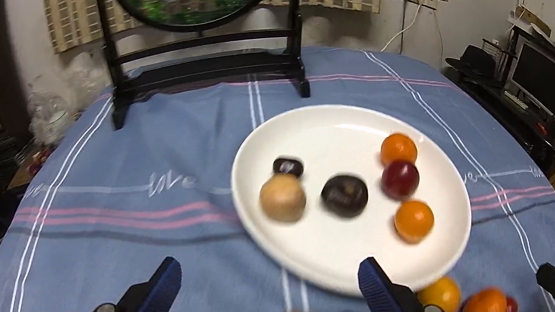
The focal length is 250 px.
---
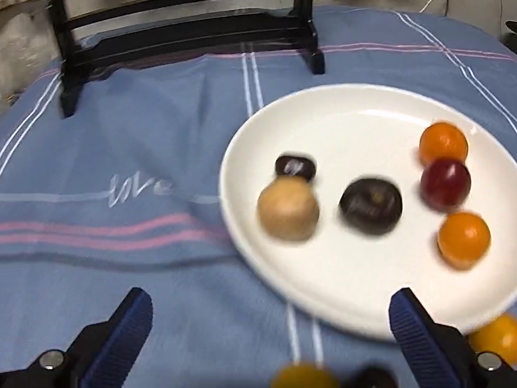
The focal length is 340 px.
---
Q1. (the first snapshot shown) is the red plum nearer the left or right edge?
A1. Right

